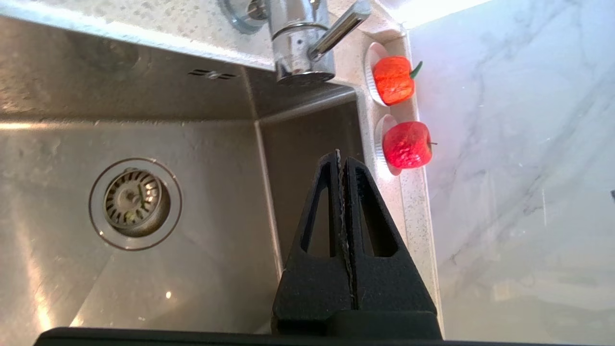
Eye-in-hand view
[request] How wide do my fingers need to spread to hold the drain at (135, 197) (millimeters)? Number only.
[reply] 114
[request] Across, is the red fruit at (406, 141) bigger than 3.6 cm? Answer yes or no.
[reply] Yes
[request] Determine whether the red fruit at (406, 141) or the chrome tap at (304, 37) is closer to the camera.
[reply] chrome tap
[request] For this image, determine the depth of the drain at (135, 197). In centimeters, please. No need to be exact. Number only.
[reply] 40
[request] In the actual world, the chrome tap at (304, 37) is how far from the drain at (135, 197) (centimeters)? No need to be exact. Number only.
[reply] 30
